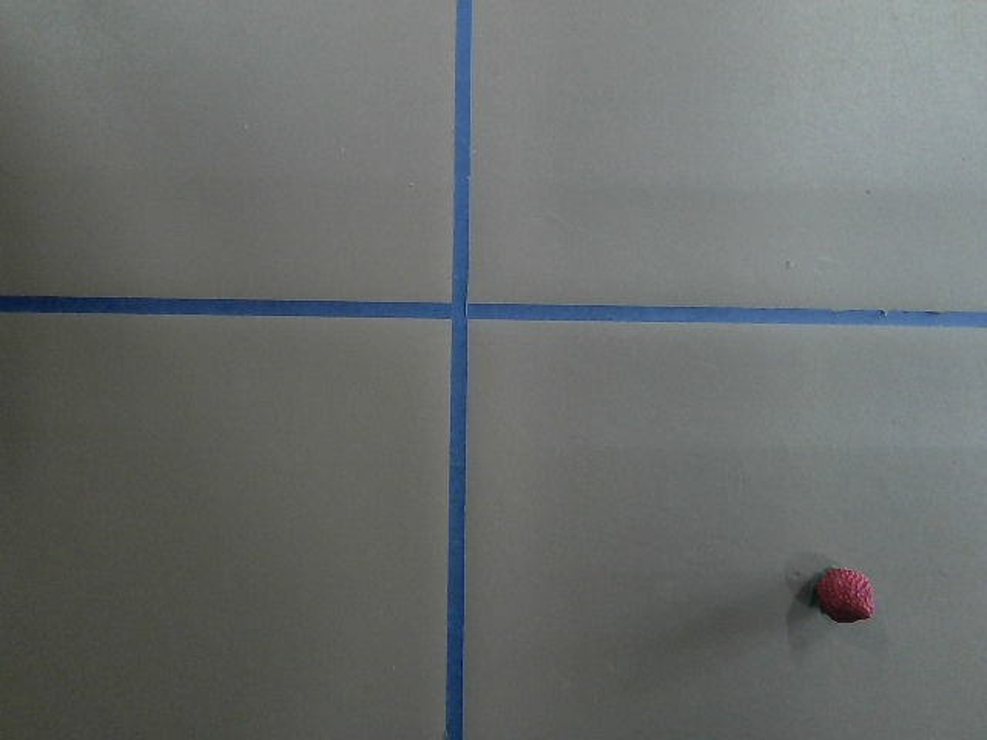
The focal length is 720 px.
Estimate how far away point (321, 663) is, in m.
0.421
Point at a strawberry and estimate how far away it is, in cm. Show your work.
Pixel: (844, 592)
Opposite edges: (844, 569), (844, 622)
Size in pixels = 622 - 569 = 53 px
Actual size ≈ 2.9 cm
Depth = focal length · actual size / size in pixels = 720 · 2.9 / 53 = 39.4 cm
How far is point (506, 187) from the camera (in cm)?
44.8
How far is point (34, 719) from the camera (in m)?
0.414
